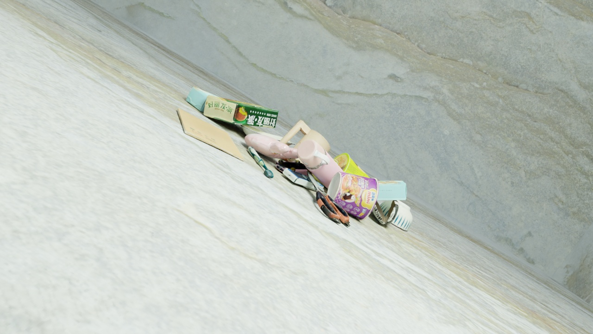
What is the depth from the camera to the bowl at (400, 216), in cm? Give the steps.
Edge pixels: (380, 204), (411, 223)
True size across the view ~ 11.8 cm
Apparent size = sqrt((411 - 380)**2 + (223 - 204)**2) = 36 px
Focal length ~ 430 px
Distance = focal length * true size / apparent size = 430 * 11.8 / 36 = 140.9 cm
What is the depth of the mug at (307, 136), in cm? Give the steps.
Edge pixels: (293, 126), (328, 151)
True size across the view ~ 12.2 cm
Apparent size = sqrt((328 - 293)**2 + (151 - 126)**2) = 43 px
Distance = focal length * true size / apparent size = 430 * 12.2 / 43 = 122.0 cm
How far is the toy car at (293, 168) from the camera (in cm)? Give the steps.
Edge pixels: (275, 163), (307, 169)
True size across the view ~ 8.4 cm
Apparent size = sqrt((307 - 275)**2 + (169 - 163)**2) = 33 px
Distance = focal length * true size / apparent size = 430 * 8.4 / 33 = 109.5 cm
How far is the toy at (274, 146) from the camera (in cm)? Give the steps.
Edge pixels: (245, 136), (296, 158)
True size across the view ~ 14.8 cm
Apparent size = sqrt((296 - 245)**2 + (158 - 136)**2) = 56 px
Distance = focal length * true size / apparent size = 430 * 14.8 / 56 = 113.6 cm
